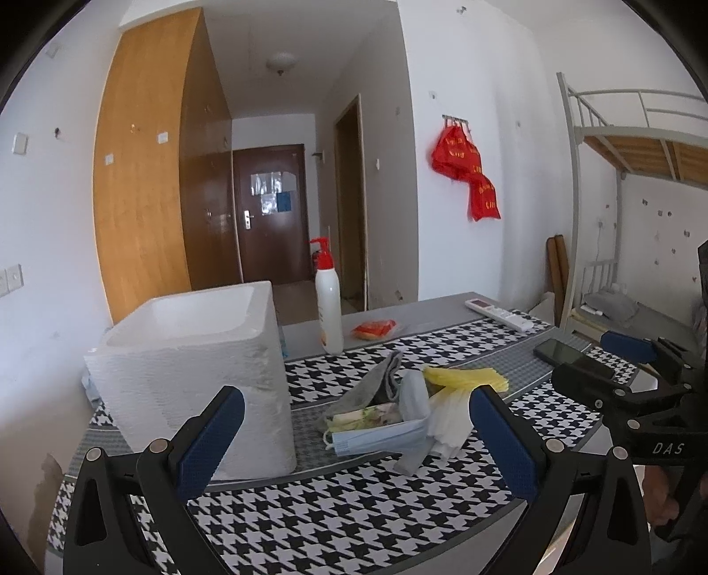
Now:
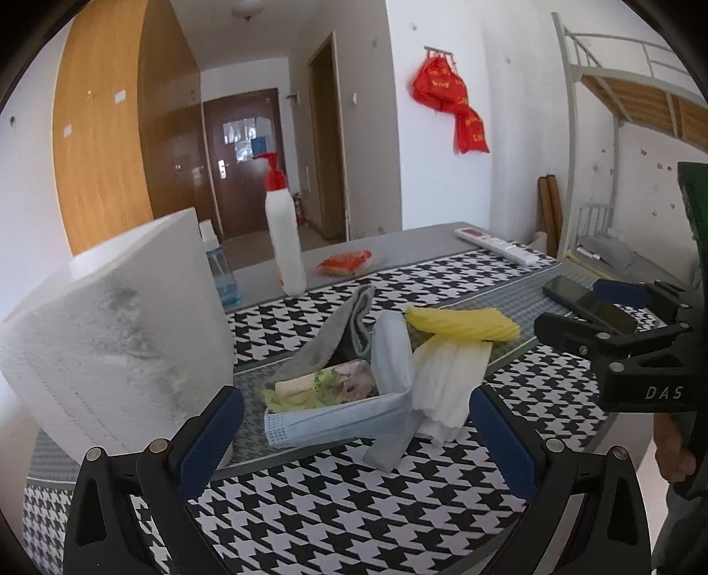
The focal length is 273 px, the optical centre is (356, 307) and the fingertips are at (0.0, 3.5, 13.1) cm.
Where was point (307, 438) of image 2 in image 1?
[360, 448]
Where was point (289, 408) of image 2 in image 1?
[346, 430]
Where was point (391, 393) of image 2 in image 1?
[415, 419]
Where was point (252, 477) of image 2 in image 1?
[311, 481]
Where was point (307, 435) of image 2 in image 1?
[360, 445]
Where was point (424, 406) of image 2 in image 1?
[435, 433]
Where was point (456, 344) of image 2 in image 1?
[460, 394]
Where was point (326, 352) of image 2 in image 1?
[368, 396]
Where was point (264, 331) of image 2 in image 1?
[312, 380]
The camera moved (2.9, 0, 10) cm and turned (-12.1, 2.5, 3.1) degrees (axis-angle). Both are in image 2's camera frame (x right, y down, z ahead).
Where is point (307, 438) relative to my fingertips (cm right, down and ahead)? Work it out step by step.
Match in image 1: (360, 448)
Lens distortion: too large to triangulate
Estimated depth ≈ 14.7 cm
Right of the camera ≈ -2.9 cm
Down from the camera ≈ 7.8 cm
Offset = (right, down, depth) - fingertips = (-2.9, 7.8, 14.7) - (0.0, 3.5, 13.1) = (-2.9, 4.3, 1.6) cm
Between the fingers? no
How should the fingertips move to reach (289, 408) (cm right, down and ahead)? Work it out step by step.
Match in image 1: (346, 430)
Lens distortion: too large to triangulate
Estimated depth ≈ 17.9 cm
Right of the camera ≈ -4.7 cm
Down from the camera ≈ 7.1 cm
Offset = (right, down, depth) - fingertips = (-4.7, 7.1, 17.9) - (0.0, 3.5, 13.1) = (-4.7, 3.6, 4.8) cm
Between the fingers? no
